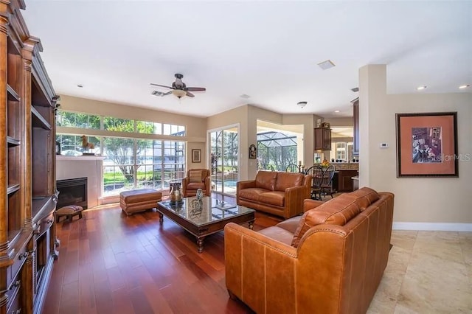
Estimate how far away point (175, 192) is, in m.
3.65
